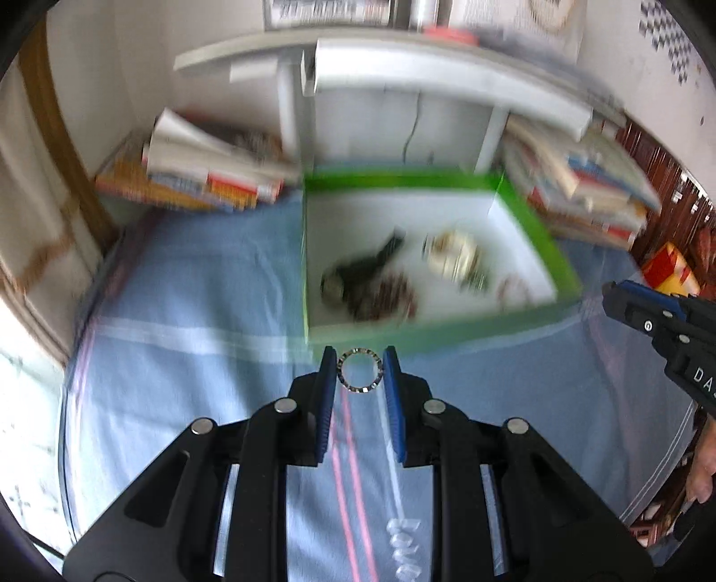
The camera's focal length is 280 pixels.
Is it point (x=311, y=197) or point (x=552, y=417) that's closer to the camera?
(1) point (x=552, y=417)
(2) point (x=311, y=197)
(1)
Now find how far point (x=552, y=417) is from point (x=343, y=497).
(1) 2159 millimeters
(2) 222 millimeters
(3) 1012 millimeters
(4) 474 millimeters
(2)
farther from camera: point (x=470, y=466) than point (x=152, y=116)?
(1) No
(2) Yes
(1)
What is the range offset of point (x=305, y=107) behind point (x=343, y=497)?
(1) 690 millimeters
(2) 386 millimeters
(3) 216 millimeters
(4) 121 millimeters
(3)
Point (x=311, y=197) is how far from point (x=305, y=107)?
(1) 210 millimeters
(2) 78 millimeters
(3) 128 millimeters
(4) 48 millimeters
(1)
